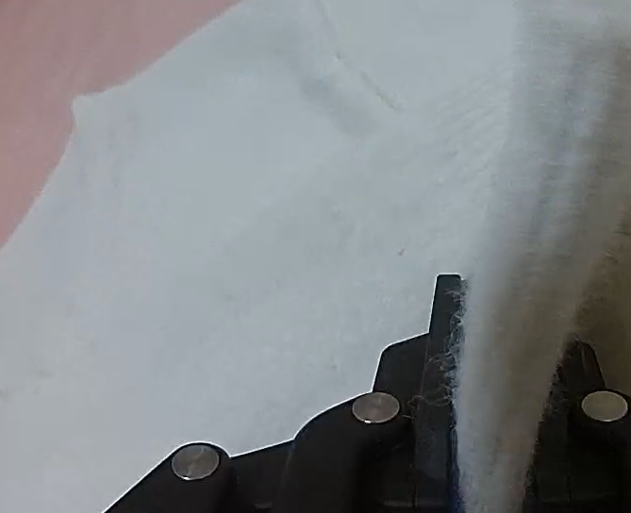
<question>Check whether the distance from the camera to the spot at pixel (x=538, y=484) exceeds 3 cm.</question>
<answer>Yes</answer>
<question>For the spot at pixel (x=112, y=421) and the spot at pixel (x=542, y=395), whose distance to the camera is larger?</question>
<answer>spot at pixel (x=112, y=421)</answer>
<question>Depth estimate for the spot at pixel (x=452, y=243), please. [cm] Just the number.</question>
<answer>12.5</answer>
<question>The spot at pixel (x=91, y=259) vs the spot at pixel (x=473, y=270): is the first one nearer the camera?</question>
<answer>No</answer>
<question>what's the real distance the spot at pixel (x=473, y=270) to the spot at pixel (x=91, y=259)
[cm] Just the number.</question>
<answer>16.1</answer>
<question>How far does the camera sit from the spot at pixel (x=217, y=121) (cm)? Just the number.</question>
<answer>19.6</answer>
